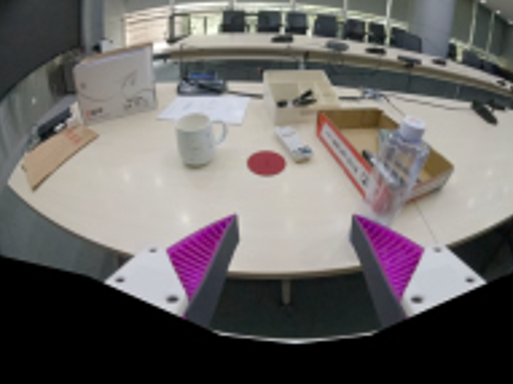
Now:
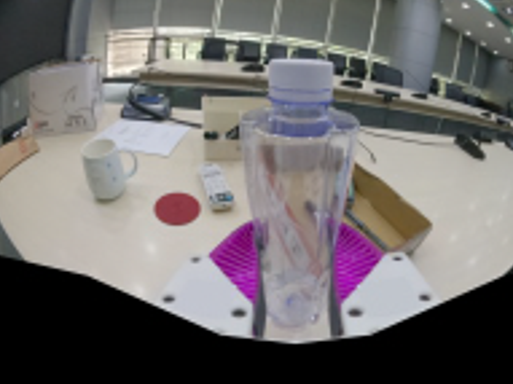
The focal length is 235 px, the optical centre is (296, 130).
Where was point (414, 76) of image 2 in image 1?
[433, 42]
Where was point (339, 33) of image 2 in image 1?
[357, 0]
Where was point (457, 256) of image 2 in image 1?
[474, 196]
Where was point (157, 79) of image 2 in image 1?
[188, 55]
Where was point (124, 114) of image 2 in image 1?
[181, 91]
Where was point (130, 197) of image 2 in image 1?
[221, 160]
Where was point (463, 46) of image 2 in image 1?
[479, 14]
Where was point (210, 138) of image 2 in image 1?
[282, 106]
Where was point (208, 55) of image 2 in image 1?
[230, 27]
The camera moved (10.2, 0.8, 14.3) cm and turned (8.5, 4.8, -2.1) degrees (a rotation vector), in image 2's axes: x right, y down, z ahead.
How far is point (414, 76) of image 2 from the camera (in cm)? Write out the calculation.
In image 1: (433, 42)
Lens distortion: too large to triangulate
Depth by eye ≈ 410.3 cm
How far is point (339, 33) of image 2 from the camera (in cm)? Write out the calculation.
In image 1: (357, 0)
Lens distortion: too large to triangulate
Depth by eye ≈ 560.8 cm
